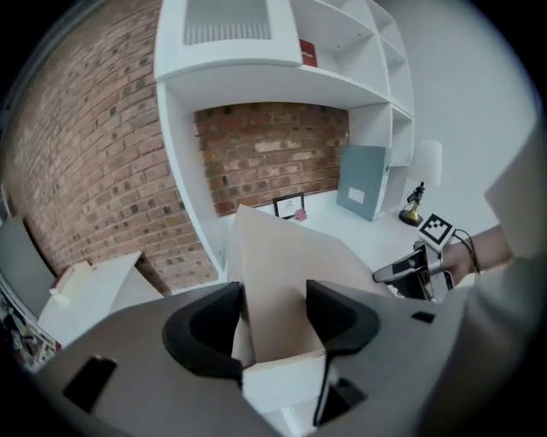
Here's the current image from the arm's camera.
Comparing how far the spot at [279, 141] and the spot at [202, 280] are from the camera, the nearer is the spot at [279, 141].
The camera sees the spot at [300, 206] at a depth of 62 centimeters.
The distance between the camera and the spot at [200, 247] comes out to 66 centimeters.
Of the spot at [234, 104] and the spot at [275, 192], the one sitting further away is the spot at [275, 192].
